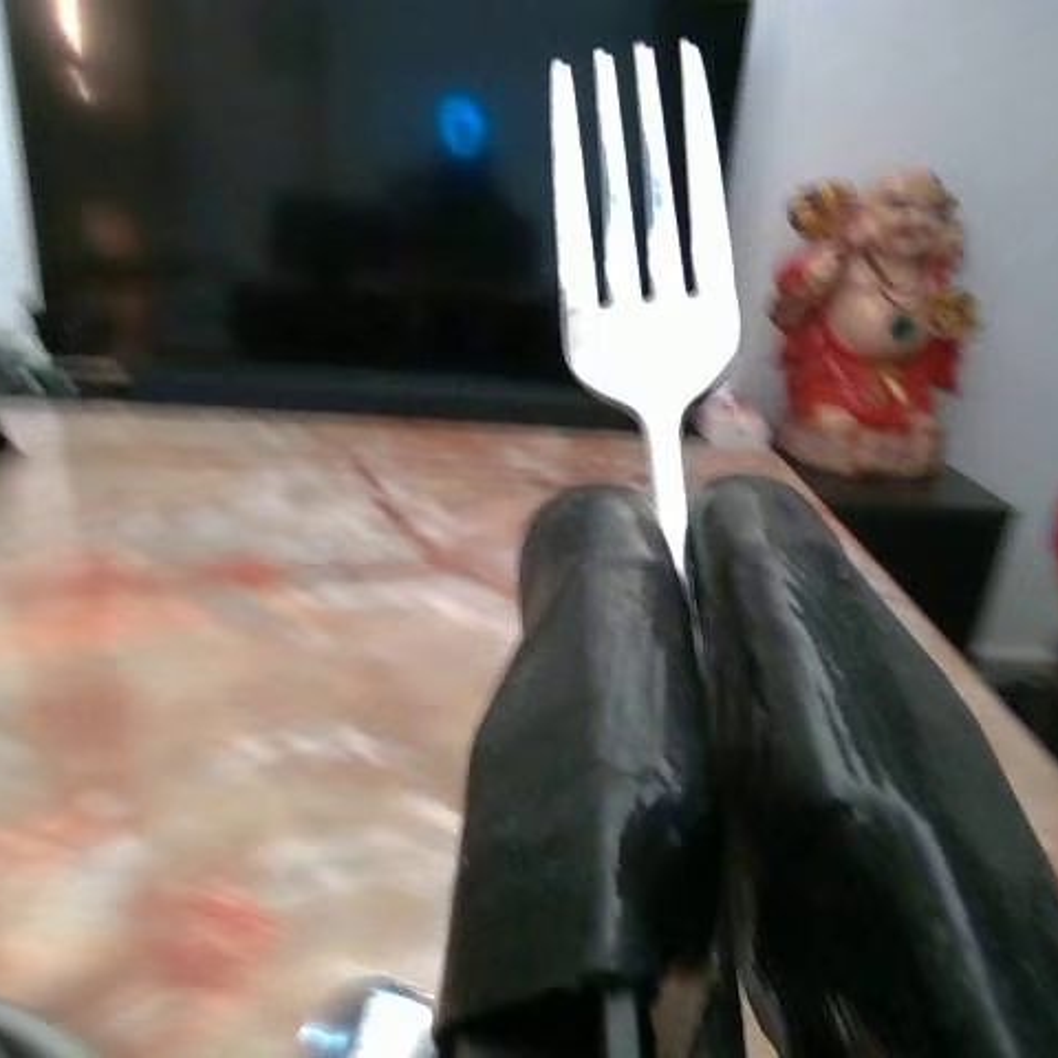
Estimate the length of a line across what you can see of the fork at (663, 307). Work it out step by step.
Real span ≈ 2.3 cm
Opposite edges: (562, 318), (736, 300)
Span in the image = sqrt((736 - 562)^2 + (318 - 300)^2) = 175 px
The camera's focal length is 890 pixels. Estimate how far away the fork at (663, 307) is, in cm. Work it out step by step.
Distance = focal length * real span / span in the image = 890 * 2.3 / 175 = 11.7 cm
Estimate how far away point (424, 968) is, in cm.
27.9
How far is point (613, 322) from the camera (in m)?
0.12
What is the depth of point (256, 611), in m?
0.49
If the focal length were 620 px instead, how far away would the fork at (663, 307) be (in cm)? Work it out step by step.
Distance = focal length * real span / span in the image = 620 * 2.3 / 175 = 8.1 cm
